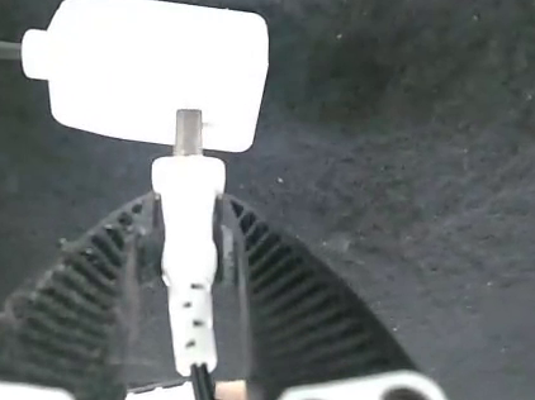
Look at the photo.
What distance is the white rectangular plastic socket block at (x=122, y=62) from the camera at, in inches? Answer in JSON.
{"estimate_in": 5.2}
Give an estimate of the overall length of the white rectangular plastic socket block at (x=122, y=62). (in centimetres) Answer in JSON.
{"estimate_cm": 5.7}
